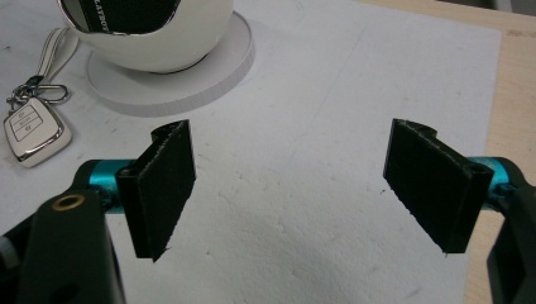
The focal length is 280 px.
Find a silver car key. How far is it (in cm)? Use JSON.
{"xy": [38, 132], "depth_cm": 21.5}
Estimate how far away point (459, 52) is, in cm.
26.0
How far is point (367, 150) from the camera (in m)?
0.20
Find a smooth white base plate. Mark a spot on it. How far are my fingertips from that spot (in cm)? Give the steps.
Where the fingertips would meet: at (289, 167), depth ≈ 11.2 cm
Smooth white base plate: at (153, 95), depth ≈ 23.5 cm
Ahead = object depth - fingertip depth = 23.5 - 11.2 = 12.3 cm
Right of the fingertips ≈ -10.7 cm
Down from the fingertips ≈ -5.5 cm
Straight-line distance = √(ahead² + right² + down²) = √(12.3² + (-10.7)² + (-5.5)²) = 17.2 cm
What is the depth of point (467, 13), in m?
0.32
